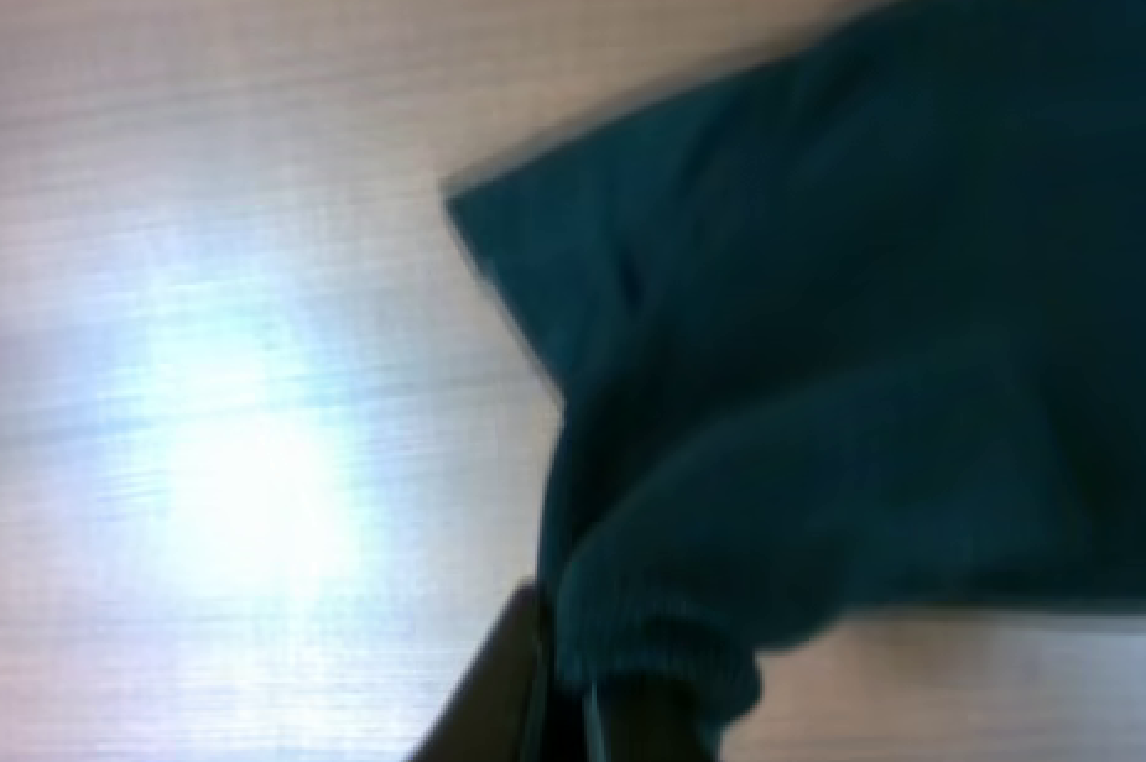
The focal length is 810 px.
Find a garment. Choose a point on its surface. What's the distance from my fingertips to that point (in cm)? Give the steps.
Where the fingertips would meet: pixel (564, 620), depth ≈ 9.5 cm
Garment: pixel (931, 285), depth ≈ 31.8 cm
Forward = object depth - fingertip depth = 31.8 - 9.5 = 22.3 cm
Right of the fingertips ≈ 14.4 cm
Down from the fingertips ≈ -5.4 cm
Total distance = sqrt(forward^2 + right^2 + down^2) = sqrt(22.3^2 + 14.4^2 + (-5.4)^2) = 27.1 cm
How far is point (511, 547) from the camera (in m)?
0.32
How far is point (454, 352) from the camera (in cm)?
33.3
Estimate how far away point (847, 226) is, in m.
0.33
